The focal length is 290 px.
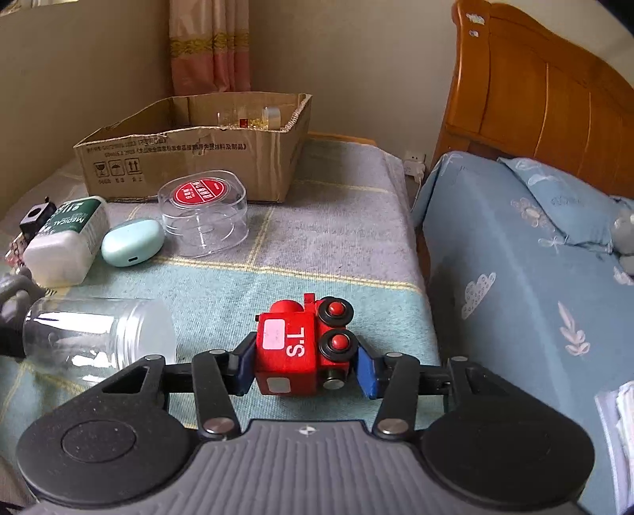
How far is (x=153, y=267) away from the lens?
0.215 meters

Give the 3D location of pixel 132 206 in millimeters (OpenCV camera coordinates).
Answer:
(-190, -71, 278)

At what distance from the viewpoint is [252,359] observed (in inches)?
4.52

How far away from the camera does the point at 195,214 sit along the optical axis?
0.209 meters

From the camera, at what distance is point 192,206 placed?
0.212 meters

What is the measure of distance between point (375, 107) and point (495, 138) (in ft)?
1.484

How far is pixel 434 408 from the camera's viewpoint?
0.457 ft

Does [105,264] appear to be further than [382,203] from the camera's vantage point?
No

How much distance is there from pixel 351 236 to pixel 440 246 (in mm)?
629

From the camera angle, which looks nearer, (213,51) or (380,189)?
(380,189)

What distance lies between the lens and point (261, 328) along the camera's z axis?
0.417 feet

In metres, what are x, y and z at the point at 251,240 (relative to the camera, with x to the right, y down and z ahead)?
(-0.047, -0.027, 0.247)

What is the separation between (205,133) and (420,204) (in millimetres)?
887

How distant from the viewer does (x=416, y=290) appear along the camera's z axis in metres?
0.217

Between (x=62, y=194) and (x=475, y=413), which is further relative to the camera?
(x=62, y=194)

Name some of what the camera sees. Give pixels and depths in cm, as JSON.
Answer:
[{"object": "red toy train", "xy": [303, 351], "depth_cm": 12.0}, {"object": "bed", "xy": [515, 246], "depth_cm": 47.5}, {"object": "checked blanket", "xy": [325, 246], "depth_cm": 24.7}]

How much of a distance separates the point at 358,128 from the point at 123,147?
974 mm

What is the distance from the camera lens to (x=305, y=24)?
770 millimetres
